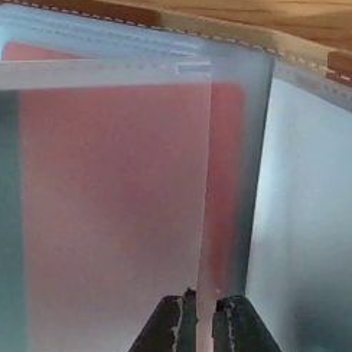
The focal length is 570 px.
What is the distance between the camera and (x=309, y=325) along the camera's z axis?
10.3cm

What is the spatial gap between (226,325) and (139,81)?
4.0 cm

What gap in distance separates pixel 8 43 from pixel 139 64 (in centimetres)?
4.7

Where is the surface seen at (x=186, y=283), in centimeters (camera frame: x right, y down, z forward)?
(0.2, 2.0, 10.7)

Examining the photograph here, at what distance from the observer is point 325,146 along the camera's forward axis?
9.2 centimetres

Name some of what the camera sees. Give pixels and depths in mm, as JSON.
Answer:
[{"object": "red credit card", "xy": [91, 218], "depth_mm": 96}]

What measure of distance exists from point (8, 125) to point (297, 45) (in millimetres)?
49

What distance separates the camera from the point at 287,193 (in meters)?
0.099

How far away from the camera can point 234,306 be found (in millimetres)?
87

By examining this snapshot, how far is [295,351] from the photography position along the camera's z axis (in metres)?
0.107

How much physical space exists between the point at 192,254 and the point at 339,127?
0.117 ft

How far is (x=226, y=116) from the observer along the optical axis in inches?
3.87

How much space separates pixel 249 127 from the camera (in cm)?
9.9

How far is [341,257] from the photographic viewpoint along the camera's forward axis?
95 millimetres

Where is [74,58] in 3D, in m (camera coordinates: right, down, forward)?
(-0.021, -0.024, 0.116)
